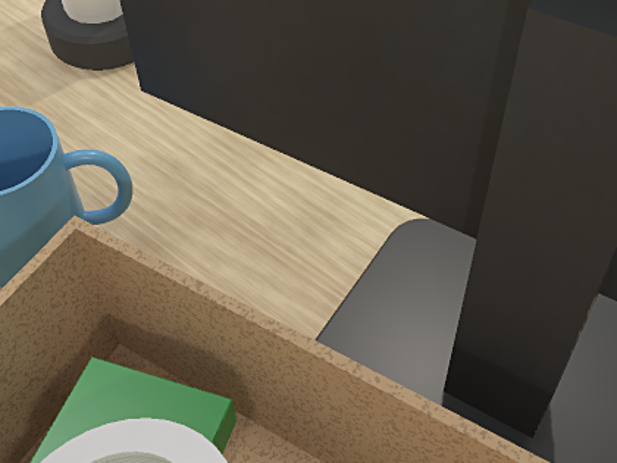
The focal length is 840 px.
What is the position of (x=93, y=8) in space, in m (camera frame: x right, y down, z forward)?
(-0.172, -0.178, 0.662)

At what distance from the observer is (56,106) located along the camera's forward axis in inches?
26.19

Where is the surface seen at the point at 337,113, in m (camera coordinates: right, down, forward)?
(0.014, -0.058, 0.413)

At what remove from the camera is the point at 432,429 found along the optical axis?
37.2 cm

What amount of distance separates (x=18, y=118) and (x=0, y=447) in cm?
20.4

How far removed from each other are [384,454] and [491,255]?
11.7 cm

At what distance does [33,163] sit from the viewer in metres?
0.56

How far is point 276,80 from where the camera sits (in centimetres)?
42.0

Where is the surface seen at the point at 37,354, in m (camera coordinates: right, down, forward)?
(-0.147, 0.067, 0.449)

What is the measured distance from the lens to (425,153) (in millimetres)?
398

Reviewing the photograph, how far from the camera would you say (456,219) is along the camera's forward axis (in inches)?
16.53

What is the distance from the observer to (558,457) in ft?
1.53

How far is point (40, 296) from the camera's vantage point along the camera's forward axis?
429 mm

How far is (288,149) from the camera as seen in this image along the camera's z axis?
456mm
